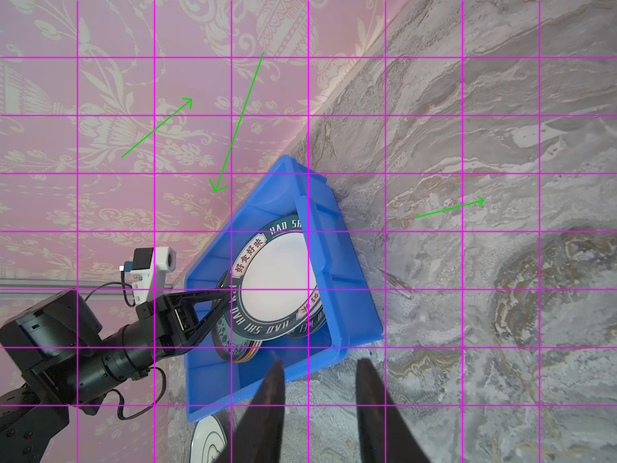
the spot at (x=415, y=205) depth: 30 cm.
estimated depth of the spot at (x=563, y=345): 19 cm.
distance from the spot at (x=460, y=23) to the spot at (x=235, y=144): 40 cm.
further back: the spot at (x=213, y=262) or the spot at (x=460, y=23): The spot at (x=213, y=262).
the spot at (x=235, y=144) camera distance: 52 cm.
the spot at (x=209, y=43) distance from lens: 37 cm.
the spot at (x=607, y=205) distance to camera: 19 cm.
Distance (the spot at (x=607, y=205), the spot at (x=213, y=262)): 53 cm.
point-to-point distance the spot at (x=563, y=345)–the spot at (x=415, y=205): 17 cm.
